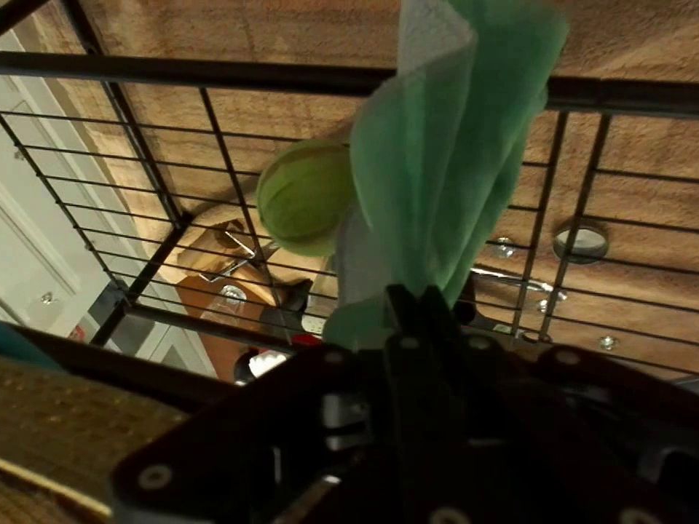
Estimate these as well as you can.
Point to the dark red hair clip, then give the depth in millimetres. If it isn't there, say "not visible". not visible
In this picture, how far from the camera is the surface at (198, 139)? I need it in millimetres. 527
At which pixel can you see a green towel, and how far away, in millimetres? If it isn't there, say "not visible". (437, 160), 157 mm
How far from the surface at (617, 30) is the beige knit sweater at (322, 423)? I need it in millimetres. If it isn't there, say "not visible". not visible
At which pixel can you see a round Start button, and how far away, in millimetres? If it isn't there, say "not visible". not visible
